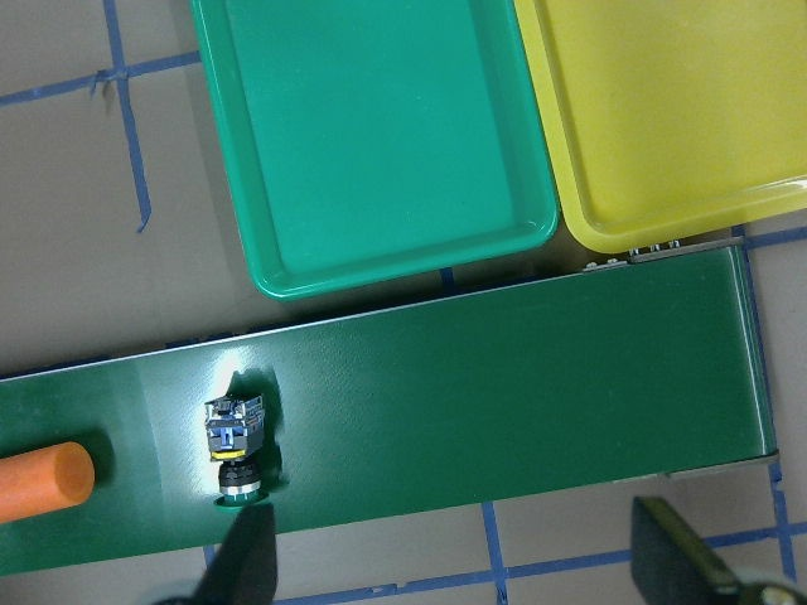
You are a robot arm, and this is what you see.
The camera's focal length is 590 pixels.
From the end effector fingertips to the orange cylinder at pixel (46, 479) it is 37.0 cm.
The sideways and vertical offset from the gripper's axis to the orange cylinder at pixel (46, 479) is 26.5 cm to the left and 9.4 cm down.
